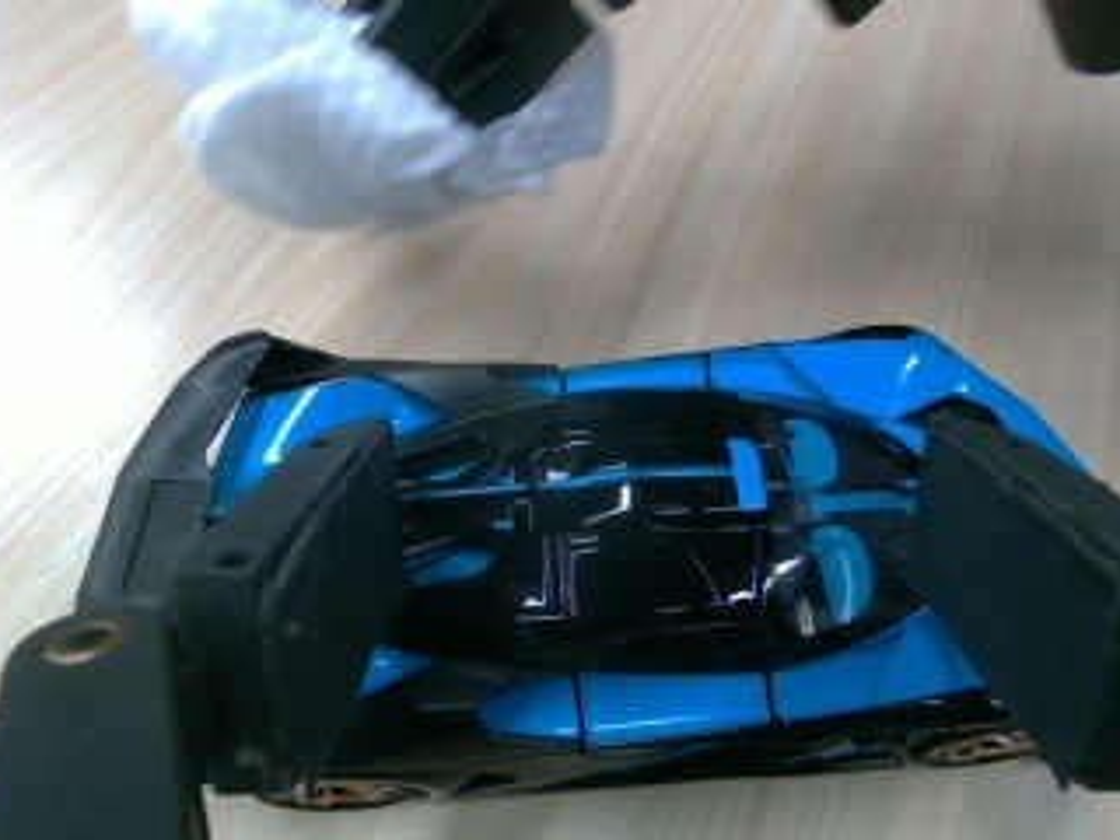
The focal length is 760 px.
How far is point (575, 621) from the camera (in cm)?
8.8
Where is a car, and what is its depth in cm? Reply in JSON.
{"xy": [663, 624], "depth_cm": 9.7}
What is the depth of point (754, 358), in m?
0.117
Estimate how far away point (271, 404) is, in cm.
10.8
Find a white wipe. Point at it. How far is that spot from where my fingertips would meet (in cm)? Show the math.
Where the fingertips would meet: pixel (650, 470), depth: about 11.4 cm
White wipe: pixel (323, 138), depth: about 11.0 cm
Ahead = object depth - fingertip depth = 11.0 - 11.4 = -0.4 cm
Right of the fingertips: about -4.8 cm
Down from the fingertips: about -4.9 cm
Straight-line distance = sqrt(ahead^2 + right^2 + down^2) = sqrt((-0.4)^2 + (-4.8)^2 + (-4.9)^2) = 6.9 cm
